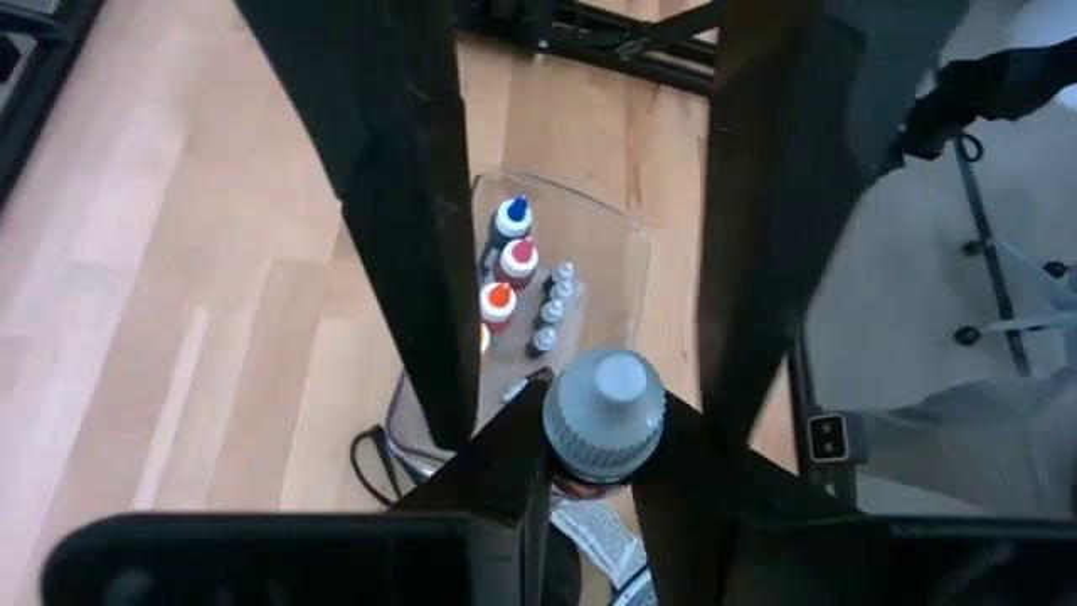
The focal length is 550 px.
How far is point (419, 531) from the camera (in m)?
0.04
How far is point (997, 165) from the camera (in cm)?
223.2
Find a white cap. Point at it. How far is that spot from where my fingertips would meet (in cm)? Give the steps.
Where the fingertips would meet: pixel (594, 403), depth ≈ 11.0 cm
White cap: pixel (603, 409), depth ≈ 7.7 cm
Ahead = object depth - fingertip depth = 7.7 - 11.0 = -3.3 cm
Right of the fingertips ≈ -0.2 cm
Down from the fingertips ≈ -0.5 cm
Total distance = sqrt(ahead^2 + right^2 + down^2) = sqrt((-3.3)^2 + (-0.2)^2 + (-0.5)^2) = 3.3 cm
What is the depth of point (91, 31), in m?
0.49
